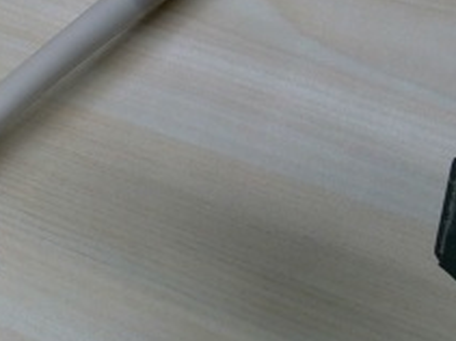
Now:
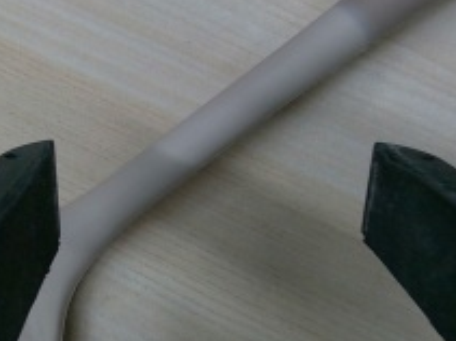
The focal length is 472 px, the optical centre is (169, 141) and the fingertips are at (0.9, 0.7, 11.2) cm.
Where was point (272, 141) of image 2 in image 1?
[95, 96]
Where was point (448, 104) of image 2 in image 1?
[218, 53]
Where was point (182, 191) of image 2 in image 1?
[25, 139]
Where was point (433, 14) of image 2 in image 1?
out of view
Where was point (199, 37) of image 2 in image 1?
[37, 27]
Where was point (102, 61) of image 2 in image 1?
out of view
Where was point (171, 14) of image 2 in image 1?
[17, 12]
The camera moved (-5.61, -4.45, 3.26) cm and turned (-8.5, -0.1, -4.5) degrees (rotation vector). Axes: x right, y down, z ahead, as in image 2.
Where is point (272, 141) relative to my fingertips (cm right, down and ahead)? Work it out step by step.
Same point in image 1: (95, 96)
Lens distortion: small
Without the rotation = (95, 96) rotated by (8.5, 0.1, 4.5) degrees = (101, 18)
Disparity in x = 101 - 272 = -171 px
Pixels from centre = 101 - 169 = -68 px
Depth = (focal length · move right - pixels from centre · move ahead) / disparity = (472 · (-5.61) - (-68) · 3.26) / (-171) = (-2647.92 - (-221.68)) / (-171) = -2426.24 / (-171) = 14.2 cm
Right of the camera = (x - centre x) · depth / focal length = (272 - 169) · 14.2 / 472 = 3.1 cm
Down from the camera = (y - centre y) · depth / focal length = (141 - 141) · 14.2 / 472 = 0.0 cm
Offset = (right, down, depth) - fingertips = (3.1, 0.0, 14.2) - (0.9, 0.7, 11.2) = (2.2, -0.7, 3.0) cm
Between the fingers? no
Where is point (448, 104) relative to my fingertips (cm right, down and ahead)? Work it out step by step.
Same point in image 1: (218, 53)
Lens distortion: small
Without the rotation = (218, 53) rotated by (8.5, 0.1, 4.5) degrees = (231, -18)
Disparity in x = 231 - 448 = -217 px
Pixels from centre = 231 - 169 = 62 px
Depth = (focal length · move right - pixels from centre · move ahead) / disparity = (472 · (-5.61) - 62 · 3.26) / (-217) = (-2647.92 - 202.12) / (-217) = -2850.04 / (-217) = 13.1 cm
Right of the camera = (x - centre x) · depth / focal length = (448 - 169) · 13.1 / 472 = 7.7 cm
Down from the camera = (y - centre y) · depth / focal length = (104 - 141) · 13.1 / 472 = -1.0 cm
Offset = (right, down, depth) - fingertips = (7.7, -1.0, 13.1) - (0.9, 0.7, 11.2) = (6.8, -1.7, 1.9) cm
Between the fingers? no
